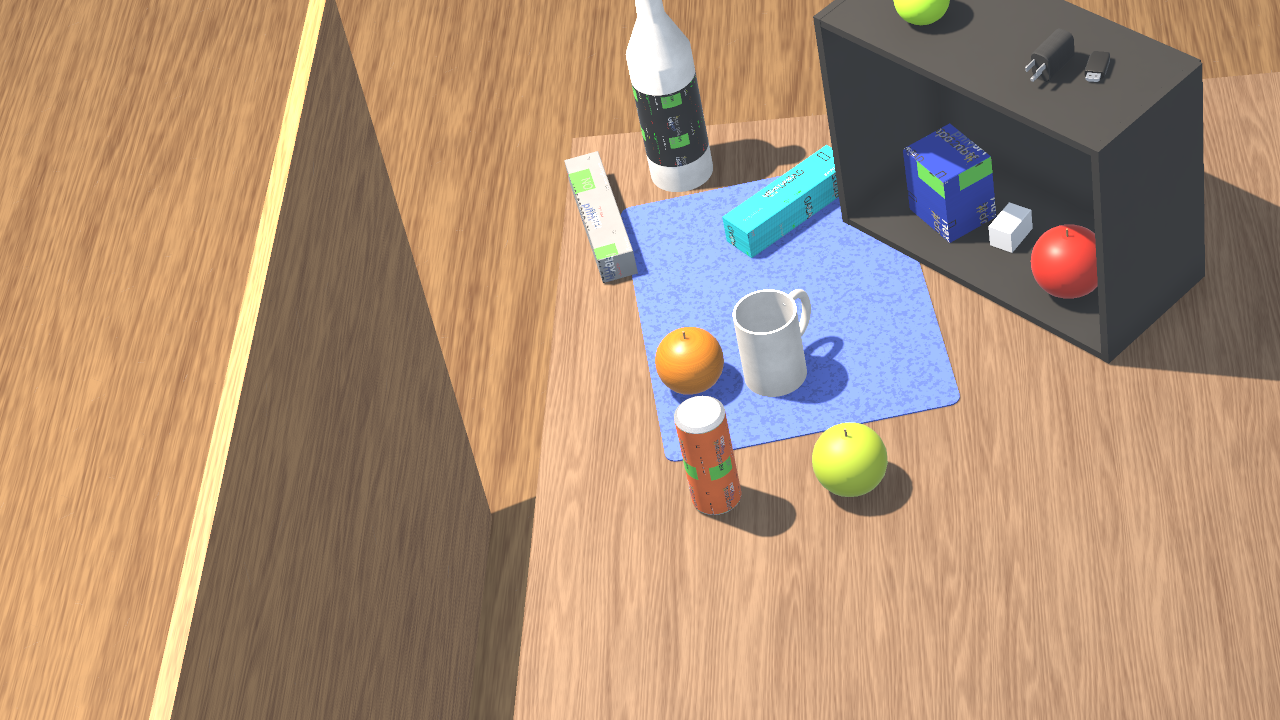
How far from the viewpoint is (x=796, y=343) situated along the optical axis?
280.8cm

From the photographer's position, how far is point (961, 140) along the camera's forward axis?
2.935 metres

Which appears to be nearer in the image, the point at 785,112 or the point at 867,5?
the point at 867,5

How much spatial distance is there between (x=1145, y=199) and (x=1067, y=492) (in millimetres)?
315

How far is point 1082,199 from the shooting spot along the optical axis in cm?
294.8

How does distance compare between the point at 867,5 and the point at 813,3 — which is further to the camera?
the point at 813,3

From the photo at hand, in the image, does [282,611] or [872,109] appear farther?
[872,109]

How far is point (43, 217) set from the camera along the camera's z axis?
14.436 feet

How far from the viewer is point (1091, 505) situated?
2.664 metres

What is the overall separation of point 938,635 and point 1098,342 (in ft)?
1.385

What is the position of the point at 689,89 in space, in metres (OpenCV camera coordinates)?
(0.057, -0.314, 3.019)

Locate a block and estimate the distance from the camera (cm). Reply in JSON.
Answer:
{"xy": [1010, 227], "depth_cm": 291.3}

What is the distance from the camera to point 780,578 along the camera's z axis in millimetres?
2662

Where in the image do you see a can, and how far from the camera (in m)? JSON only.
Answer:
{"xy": [708, 454], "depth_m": 2.667}

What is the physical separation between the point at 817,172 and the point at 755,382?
1.056 feet

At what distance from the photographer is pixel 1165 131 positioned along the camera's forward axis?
2665mm

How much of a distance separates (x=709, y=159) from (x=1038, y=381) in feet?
1.756

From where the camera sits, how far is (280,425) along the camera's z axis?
272.9 centimetres

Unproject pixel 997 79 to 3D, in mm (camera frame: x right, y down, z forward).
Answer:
(370, -290, 2692)
